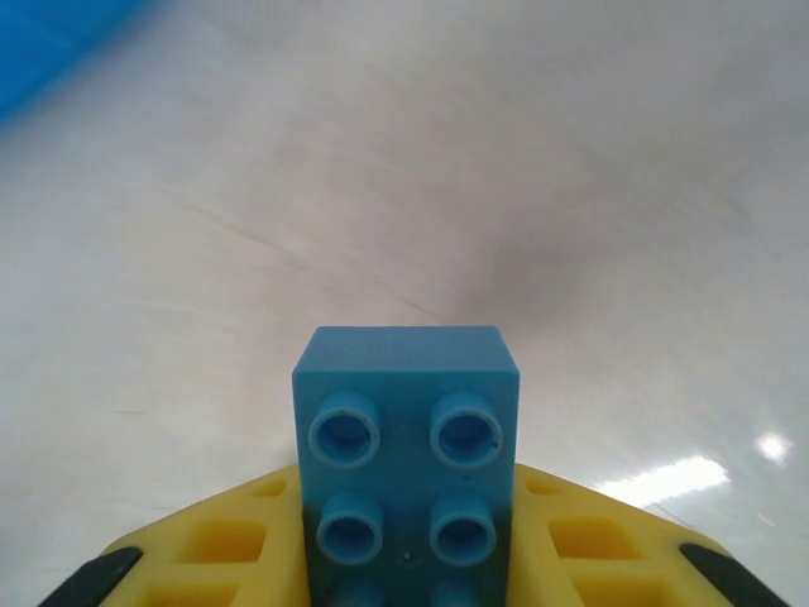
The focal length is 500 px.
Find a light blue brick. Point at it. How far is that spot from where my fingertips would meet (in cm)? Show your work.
Where the fingertips would meet: at (406, 492), depth ~ 9.3 cm
Light blue brick: at (406, 410), depth ~ 6.6 cm
Forward = object depth - fingertip depth = 6.6 - 9.3 = -2.7 cm
Right of the fingertips ~ 0.0 cm
Down from the fingertips ~ -2.1 cm
Distance = sqrt(forward**2 + right**2 + down**2) = sqrt((-2.7)**2 + 0.0**2 + (-2.1)**2) = 3.4 cm
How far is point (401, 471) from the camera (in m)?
0.067
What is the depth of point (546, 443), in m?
0.165
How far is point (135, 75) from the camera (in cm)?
19.5
